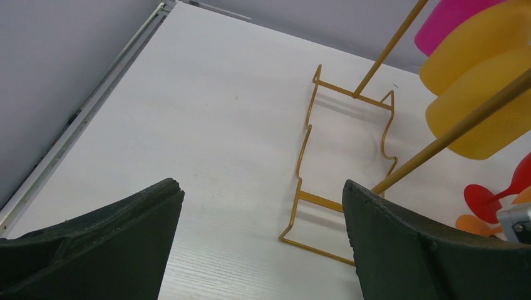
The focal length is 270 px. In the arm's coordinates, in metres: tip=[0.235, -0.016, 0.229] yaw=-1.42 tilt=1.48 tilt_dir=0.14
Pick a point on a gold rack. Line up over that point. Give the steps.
Gold rack: pixel (500, 101)
Spot straight below the gripper: (227, 266)
Offset right in the image ≈ 0.194 m
Offset up in the image ≈ 0.091 m
Image right, in the arm's axes = (cos(yaw), sin(yaw)) = (cos(-1.42), sin(-1.42)) = (0.150, -0.989)
Image up, in the arm's axes = (-sin(yaw), cos(yaw)) = (0.989, 0.150)
Move = offset right * image right + offset up * image up = 0.194 * (0.150, -0.989) + 0.091 * (0.989, 0.150) = (0.119, -0.178) m
Target = tip + move = (0.235, -0.016) + (0.119, -0.178) = (0.354, -0.194) m
Distance to move = sqrt(0.119^2 + (-0.178)^2) = 0.214 m
Already lined up (within 0.02 m)? 0.214 >= 0.02, so no
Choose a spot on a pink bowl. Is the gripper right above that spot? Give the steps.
Pink bowl: pixel (447, 18)
Spot straight below the gripper: (227, 266)
Offset right in the image ≈ 0.231 m
Offset up in the image ≈ 0.264 m
Image right, in the arm's axes = (cos(yaw), sin(yaw)) = (cos(-1.42), sin(-1.42)) = (0.150, -0.989)
Image up, in the arm's axes = (-sin(yaw), cos(yaw)) = (0.989, 0.150)
Move = offset right * image right + offset up * image up = 0.231 * (0.150, -0.989) + 0.264 * (0.989, 0.150) = (0.296, -0.189) m
Target = tip + move = (0.235, -0.016) + (0.296, -0.189) = (0.531, -0.205) m
Distance to move = sqrt(0.296^2 + (-0.189)^2) = 0.351 m
Lined up (within 0.02 m)? 0.351 >= 0.02, so no
